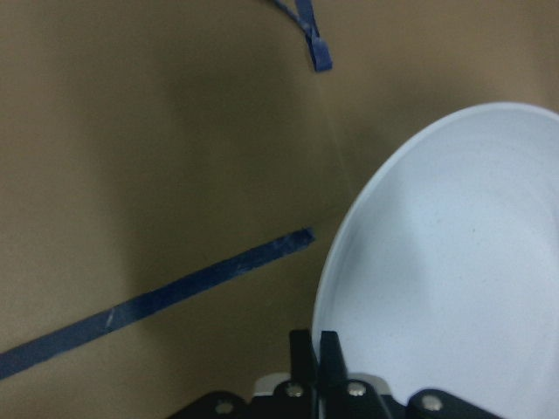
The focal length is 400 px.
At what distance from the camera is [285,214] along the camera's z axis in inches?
7.89

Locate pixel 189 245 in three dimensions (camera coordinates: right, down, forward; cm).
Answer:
(-4.3, 1.7, 18.3)

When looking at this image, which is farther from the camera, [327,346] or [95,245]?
[95,245]

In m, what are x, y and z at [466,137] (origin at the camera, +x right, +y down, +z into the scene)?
(0.085, -0.033, 0.187)

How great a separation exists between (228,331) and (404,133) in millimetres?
142

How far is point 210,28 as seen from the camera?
0.613ft

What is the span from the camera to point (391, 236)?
0.657 ft

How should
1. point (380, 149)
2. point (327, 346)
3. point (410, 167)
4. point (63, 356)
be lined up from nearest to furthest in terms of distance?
point (327, 346) < point (63, 356) < point (410, 167) < point (380, 149)

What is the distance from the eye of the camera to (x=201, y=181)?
18.6 centimetres

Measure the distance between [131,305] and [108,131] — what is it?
7.5 cm

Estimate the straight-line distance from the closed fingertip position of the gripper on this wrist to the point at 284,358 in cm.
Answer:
4.5

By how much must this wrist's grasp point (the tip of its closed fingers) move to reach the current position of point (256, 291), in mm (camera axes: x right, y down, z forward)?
(-25, -18, 35)

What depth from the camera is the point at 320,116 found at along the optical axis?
8.19 inches

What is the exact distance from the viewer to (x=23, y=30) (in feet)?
0.52

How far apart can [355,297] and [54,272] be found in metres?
0.13

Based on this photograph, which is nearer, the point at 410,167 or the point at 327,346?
the point at 327,346

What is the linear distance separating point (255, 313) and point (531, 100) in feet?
0.74

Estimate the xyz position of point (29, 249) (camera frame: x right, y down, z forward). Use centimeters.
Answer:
(-10.2, 1.6, 16.1)

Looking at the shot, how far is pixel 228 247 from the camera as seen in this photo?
0.19m

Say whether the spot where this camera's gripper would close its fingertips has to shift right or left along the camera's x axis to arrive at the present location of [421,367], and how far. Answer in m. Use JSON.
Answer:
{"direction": "right", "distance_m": 0.056}

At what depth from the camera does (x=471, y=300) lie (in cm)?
21.4

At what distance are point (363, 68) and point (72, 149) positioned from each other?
149 mm

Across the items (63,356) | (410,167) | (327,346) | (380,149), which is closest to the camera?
(327,346)

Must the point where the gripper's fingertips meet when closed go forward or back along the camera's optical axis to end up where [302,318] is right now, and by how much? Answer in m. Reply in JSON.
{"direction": "forward", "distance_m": 0.043}

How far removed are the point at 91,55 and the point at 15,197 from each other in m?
0.07

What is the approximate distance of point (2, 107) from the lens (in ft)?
0.52
